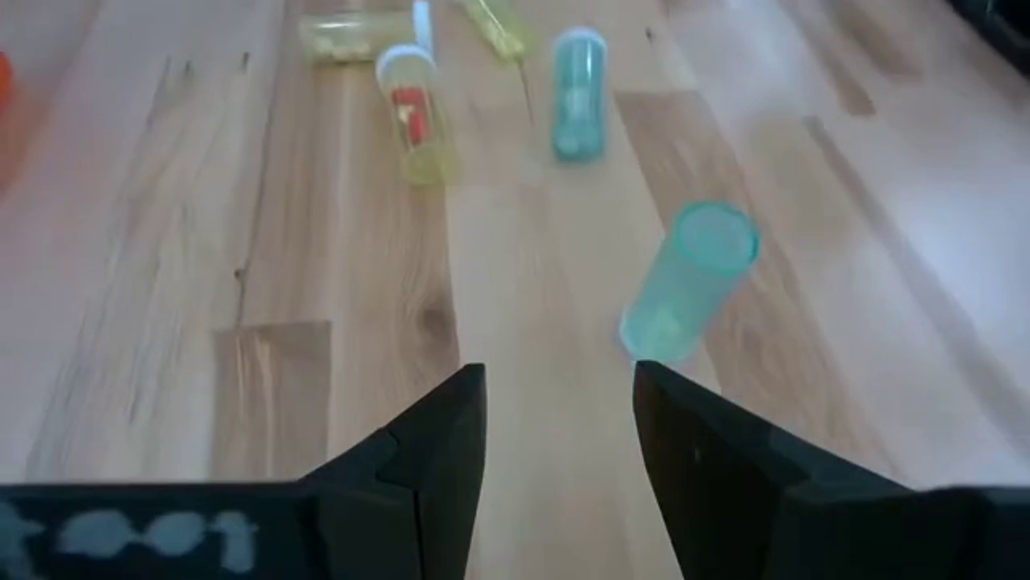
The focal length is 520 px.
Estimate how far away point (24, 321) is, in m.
0.178
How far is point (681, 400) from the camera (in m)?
0.084
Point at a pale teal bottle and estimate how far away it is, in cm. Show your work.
Pixel: (576, 123)
Opposite edges: (556, 94), (606, 95)
Span in the image = sqrt((606 - 556)^2 + (95 - 94)^2) = 50 px
Physical span ≈ 2.3 cm
Distance from the camera = focal length * physical span / span in the image = 520 * 2.3 / 50 = 23.9 cm
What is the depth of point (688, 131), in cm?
24.7
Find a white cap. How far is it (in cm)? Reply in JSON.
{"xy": [398, 50], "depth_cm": 22.8}
